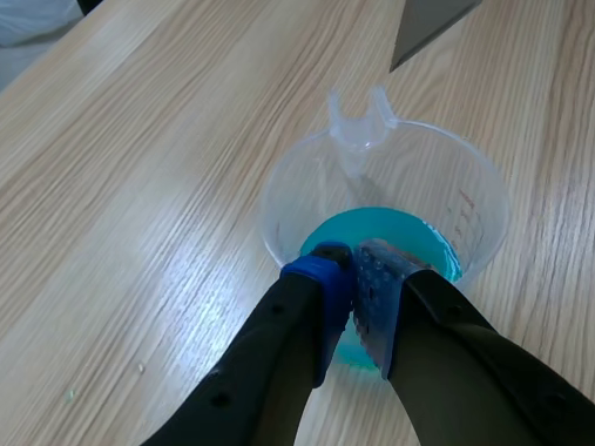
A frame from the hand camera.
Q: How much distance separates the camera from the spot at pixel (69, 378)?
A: ~23.6 cm
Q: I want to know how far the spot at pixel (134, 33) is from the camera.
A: ~40.7 cm
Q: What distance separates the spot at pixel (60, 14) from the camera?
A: ~165.4 cm
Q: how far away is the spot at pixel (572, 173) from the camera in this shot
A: ~28.8 cm
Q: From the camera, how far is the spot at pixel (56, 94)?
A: ~36.7 cm
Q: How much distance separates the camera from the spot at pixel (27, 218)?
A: ~29.9 cm
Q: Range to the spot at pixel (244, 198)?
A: ~29.5 cm
